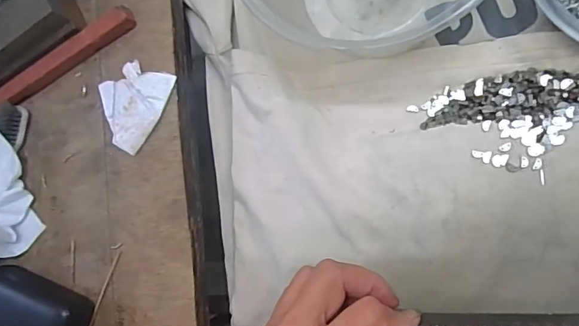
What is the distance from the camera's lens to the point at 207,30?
294 mm

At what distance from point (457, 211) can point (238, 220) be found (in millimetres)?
135

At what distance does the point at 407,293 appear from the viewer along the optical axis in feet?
0.830

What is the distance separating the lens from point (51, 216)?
0.954 ft

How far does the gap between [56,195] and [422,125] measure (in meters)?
0.235

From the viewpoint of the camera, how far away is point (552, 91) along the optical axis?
0.787 feet

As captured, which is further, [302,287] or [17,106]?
[17,106]

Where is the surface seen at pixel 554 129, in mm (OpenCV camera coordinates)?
(143, -18, 237)

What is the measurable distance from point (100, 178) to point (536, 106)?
0.855 feet

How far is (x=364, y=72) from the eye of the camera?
0.926 feet

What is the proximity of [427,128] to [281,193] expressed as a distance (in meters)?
0.096

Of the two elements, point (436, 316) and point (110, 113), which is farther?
point (110, 113)

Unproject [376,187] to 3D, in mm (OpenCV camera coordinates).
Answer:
(52, 15, 261)

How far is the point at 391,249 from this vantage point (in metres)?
0.257

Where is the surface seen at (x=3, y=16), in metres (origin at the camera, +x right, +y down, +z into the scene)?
(-0.176, -0.090, 0.283)

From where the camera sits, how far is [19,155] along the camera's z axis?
0.292 meters

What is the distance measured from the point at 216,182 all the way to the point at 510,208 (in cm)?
18.1

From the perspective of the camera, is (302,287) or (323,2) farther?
(323,2)

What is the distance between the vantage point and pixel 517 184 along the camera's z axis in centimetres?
24.2

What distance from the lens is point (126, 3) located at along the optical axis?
28.6 centimetres

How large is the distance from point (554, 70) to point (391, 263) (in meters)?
0.140
